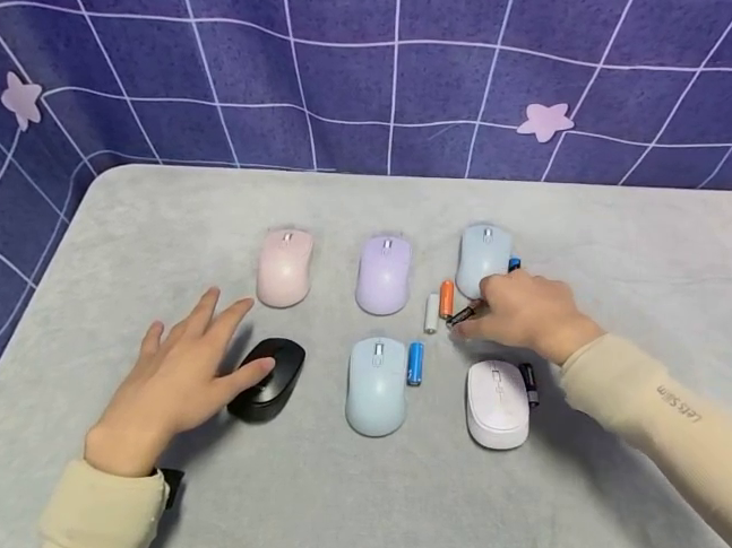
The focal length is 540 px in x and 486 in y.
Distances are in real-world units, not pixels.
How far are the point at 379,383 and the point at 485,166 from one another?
13.85 inches

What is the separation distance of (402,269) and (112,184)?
16.20 inches

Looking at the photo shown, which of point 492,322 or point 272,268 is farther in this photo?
point 272,268

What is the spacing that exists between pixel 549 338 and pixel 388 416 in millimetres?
178

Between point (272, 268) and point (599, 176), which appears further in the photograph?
point (599, 176)

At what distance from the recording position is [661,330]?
0.576m

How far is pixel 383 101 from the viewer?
596 mm

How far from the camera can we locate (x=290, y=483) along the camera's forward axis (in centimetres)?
50.2

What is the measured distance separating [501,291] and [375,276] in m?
0.155

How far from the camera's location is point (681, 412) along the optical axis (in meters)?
0.370

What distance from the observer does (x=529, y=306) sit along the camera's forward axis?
1.529 feet

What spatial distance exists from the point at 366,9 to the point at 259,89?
175mm

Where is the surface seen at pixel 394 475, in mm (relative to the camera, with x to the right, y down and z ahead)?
(27, 208, 500)

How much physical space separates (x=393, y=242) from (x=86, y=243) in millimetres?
371

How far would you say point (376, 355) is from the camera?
544mm

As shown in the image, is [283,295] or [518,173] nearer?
[283,295]

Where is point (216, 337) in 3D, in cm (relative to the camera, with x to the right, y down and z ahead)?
(-12.8, 6.1, 47.5)

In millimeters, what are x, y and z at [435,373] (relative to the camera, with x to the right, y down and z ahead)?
(72, 114, 552)

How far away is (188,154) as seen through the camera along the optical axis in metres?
0.734

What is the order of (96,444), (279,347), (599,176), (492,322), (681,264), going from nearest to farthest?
(96,444) → (492,322) → (279,347) → (681,264) → (599,176)

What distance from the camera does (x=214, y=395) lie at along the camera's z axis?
451 millimetres

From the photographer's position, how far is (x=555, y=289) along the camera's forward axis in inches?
19.64

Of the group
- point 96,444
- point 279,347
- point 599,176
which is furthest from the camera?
point 599,176
